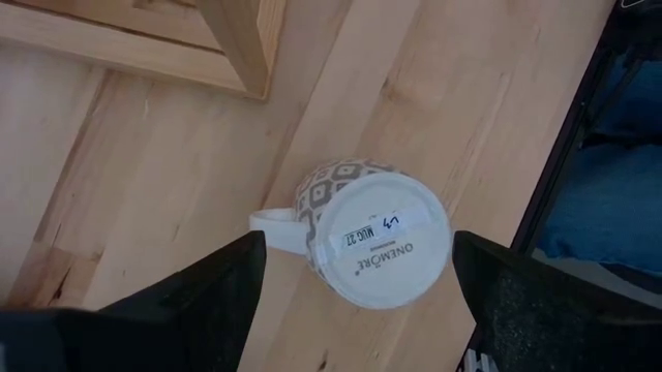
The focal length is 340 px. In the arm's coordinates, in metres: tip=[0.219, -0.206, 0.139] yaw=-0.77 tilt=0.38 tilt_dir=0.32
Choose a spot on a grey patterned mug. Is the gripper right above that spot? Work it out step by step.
Grey patterned mug: at (378, 238)
Spot straight below the gripper: (338, 230)
Error right in the picture ≈ 0.019 m
Error up in the picture ≈ -0.004 m
Picture right, in the arm's axes = (cos(yaw), sin(yaw)) = (cos(-0.77), sin(-0.77)) = (0.718, -0.696)
Picture up, in the arm's axes = (-sin(yaw), cos(yaw)) = (0.696, 0.718)
Move = error right × picture right + error up × picture up = 0.019 × (0.718, -0.696) + (-0.004) × (0.696, 0.718) = (0.011, -0.016) m
Target = tip + move = (0.219, -0.206) + (0.011, -0.016) = (0.230, -0.222) m
Length of the move = √(0.011² + (-0.016)²) = 0.019 m
Lined up (within 0.02 m)? 0.019 < 0.02, so yes
